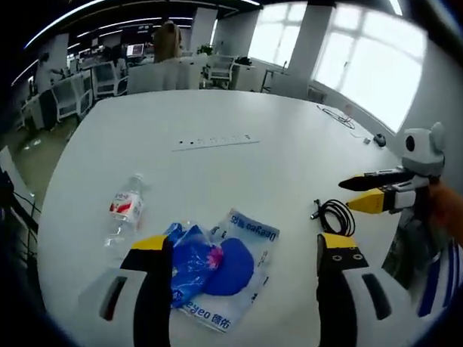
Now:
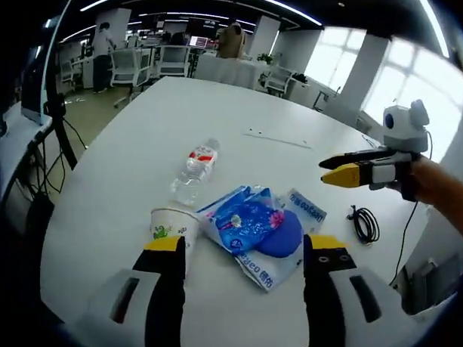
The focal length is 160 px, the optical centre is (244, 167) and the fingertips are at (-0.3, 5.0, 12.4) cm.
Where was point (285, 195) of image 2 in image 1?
[224, 220]
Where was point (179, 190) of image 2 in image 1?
[113, 243]
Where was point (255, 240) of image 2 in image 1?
[196, 286]
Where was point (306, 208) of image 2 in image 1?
[253, 229]
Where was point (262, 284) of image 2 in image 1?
[218, 327]
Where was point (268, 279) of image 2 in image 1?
[223, 320]
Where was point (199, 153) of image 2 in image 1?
[117, 202]
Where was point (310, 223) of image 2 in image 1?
[261, 246]
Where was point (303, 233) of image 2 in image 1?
[254, 262]
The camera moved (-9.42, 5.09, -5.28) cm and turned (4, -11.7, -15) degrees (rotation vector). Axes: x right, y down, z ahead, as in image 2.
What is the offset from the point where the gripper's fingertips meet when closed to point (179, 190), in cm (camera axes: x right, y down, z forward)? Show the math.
Same point in image 1: (113, 243)
Lens distortion: too large to triangulate
Depth by eye ≈ 25.3 cm
Right of the camera ≈ -11.1 cm
Down from the camera ≈ 4.1 cm
From the fingertips = (right, down, depth) − fingertips = (-11.1, 4.1, 25.3) − (-0.3, 5.0, 12.4) = (-10.8, -0.9, 12.9) cm
Between the fingers? no
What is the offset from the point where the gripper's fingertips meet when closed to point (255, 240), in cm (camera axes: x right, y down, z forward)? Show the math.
Same point in image 1: (196, 286)
Lens distortion: too large to triangulate
Depth by eye ≈ 22.9 cm
Right of the camera ≈ 1.7 cm
Down from the camera ≈ 11.5 cm
From the fingertips = (right, down, depth) − fingertips = (1.7, 11.5, 22.9) − (-0.3, 5.0, 12.4) = (2.0, 6.5, 10.5) cm
Between the fingers? no
